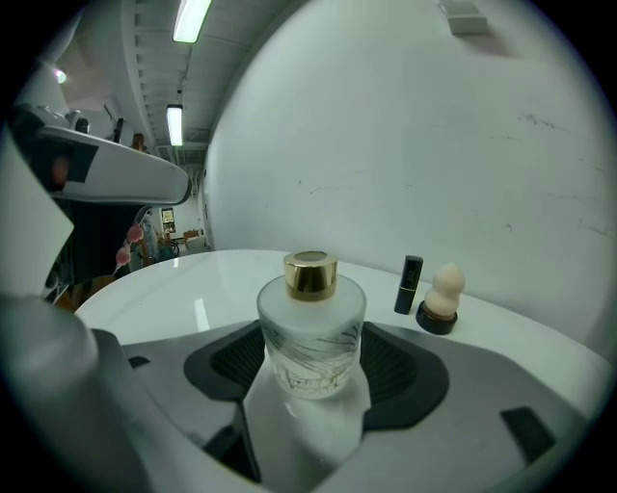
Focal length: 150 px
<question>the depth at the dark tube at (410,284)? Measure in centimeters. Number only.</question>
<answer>15.1</answer>
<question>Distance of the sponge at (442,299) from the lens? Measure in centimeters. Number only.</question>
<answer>12.0</answer>
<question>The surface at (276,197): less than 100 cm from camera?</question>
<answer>yes</answer>
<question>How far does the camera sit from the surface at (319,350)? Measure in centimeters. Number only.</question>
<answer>6.2</answer>
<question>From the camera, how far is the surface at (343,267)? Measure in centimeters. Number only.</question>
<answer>32.5</answer>
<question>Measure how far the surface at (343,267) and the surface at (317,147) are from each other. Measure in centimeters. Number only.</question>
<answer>33.6</answer>
